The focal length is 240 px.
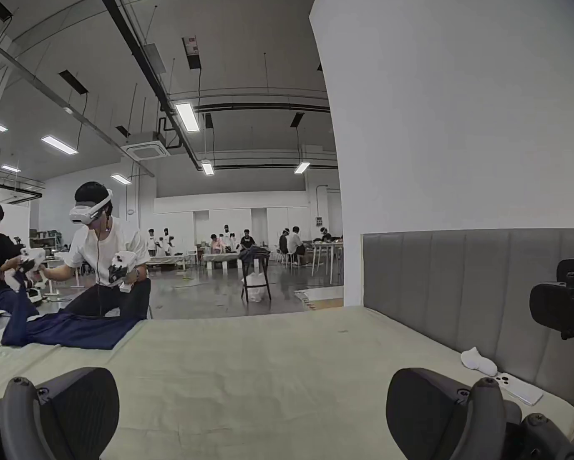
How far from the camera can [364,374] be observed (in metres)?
0.539

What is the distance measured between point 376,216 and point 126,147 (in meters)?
5.823

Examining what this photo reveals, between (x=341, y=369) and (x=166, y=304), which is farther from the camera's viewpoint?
(x=166, y=304)

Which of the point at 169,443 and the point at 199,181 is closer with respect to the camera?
the point at 169,443

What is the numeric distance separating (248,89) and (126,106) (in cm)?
365.3

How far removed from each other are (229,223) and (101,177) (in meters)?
5.419

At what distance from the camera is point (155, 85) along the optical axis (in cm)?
323.0

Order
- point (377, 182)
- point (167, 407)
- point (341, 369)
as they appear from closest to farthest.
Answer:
point (167, 407)
point (341, 369)
point (377, 182)

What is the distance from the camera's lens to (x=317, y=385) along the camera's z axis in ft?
1.650

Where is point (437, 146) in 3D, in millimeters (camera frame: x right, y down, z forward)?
(598, -340, 799)

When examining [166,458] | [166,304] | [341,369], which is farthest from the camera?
[166,304]

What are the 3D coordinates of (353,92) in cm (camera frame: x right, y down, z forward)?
(46.1, -91.6, 140.8)

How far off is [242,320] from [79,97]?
7565mm

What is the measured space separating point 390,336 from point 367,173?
92.7 centimetres

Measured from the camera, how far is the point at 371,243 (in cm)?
114.9

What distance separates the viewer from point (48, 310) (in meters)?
2.181

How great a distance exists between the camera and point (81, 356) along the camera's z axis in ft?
1.646

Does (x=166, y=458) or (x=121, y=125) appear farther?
(x=121, y=125)

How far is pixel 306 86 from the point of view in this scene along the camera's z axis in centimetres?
604.5

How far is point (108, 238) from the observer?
3.587 feet

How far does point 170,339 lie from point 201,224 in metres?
7.090

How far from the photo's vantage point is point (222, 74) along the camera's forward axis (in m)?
5.215

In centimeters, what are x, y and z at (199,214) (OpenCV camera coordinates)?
(-285.5, -55.1, 745.9)
